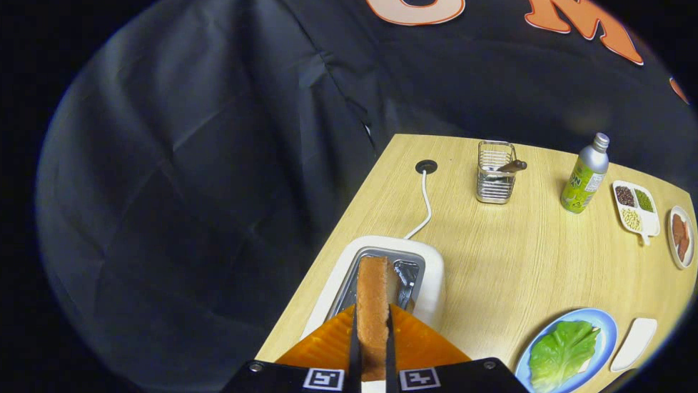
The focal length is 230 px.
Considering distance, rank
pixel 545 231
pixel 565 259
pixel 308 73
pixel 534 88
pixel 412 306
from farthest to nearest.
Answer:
1. pixel 308 73
2. pixel 534 88
3. pixel 545 231
4. pixel 565 259
5. pixel 412 306

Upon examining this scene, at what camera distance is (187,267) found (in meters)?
0.52

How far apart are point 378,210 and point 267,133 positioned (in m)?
0.50

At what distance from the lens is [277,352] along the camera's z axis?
344 millimetres

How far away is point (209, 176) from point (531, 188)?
0.82 m

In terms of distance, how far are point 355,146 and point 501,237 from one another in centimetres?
73.9

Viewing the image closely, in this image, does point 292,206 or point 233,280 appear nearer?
point 233,280

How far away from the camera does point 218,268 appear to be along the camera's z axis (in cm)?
60.0

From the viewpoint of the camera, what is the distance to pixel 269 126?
29.18 inches

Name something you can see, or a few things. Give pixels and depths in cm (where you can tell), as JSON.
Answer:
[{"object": "toaster", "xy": [435, 269], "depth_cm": 21.3}, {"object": "leafy greens", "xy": [564, 354]}, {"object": "plate", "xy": [607, 326]}]

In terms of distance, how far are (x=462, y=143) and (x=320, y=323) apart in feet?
1.97

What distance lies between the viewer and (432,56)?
53.6 cm

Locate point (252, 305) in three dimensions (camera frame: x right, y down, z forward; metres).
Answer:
(-0.347, 0.417, 0.678)

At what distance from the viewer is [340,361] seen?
0.242 ft

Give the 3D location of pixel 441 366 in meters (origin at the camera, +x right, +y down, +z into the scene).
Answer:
(0.033, 0.072, 0.060)

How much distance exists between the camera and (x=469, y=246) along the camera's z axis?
14.54 inches

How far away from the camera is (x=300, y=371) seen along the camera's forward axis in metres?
0.06
